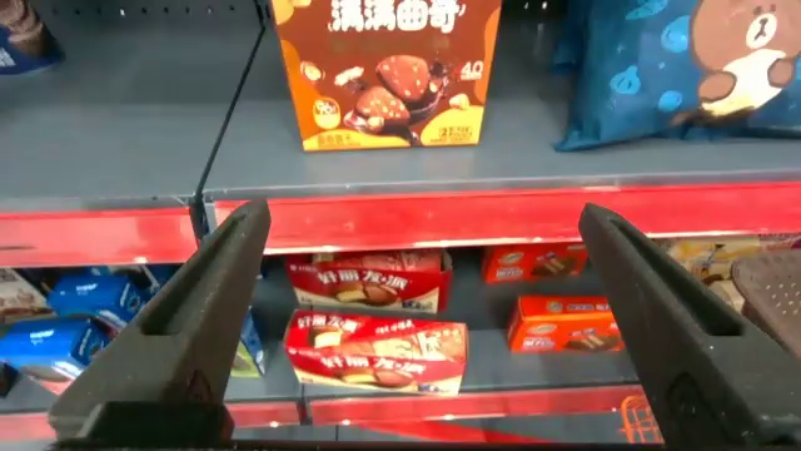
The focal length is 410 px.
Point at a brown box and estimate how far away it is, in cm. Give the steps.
Pixel: (389, 69)
Endpoints: (287, 75), (488, 75)
Apparent size = 488 - 287 = 201 px
True size ≈ 13.4 cm
Depth = focal length · true size / apparent size = 410 · 13.4 / 201 = 27.3 cm
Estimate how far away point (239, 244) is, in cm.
9.7
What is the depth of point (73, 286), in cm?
57.6
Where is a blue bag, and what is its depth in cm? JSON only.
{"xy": [682, 69], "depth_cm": 26.9}
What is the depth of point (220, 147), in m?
0.323
